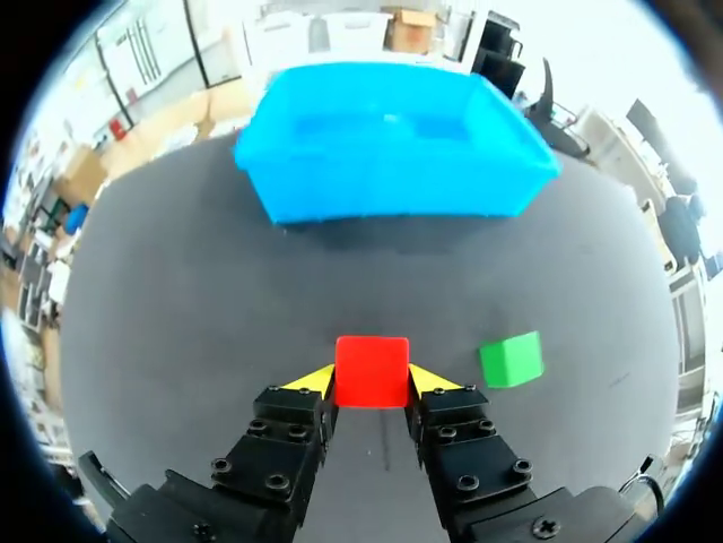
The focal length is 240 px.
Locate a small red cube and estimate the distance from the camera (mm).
x=371, y=371, 102 millimeters

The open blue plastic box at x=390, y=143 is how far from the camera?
About 115 millimeters.

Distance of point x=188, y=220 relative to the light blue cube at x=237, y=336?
I can't find the light blue cube in this picture.

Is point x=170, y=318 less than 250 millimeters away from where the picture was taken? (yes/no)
Yes.

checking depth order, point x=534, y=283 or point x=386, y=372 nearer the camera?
Point x=386, y=372.

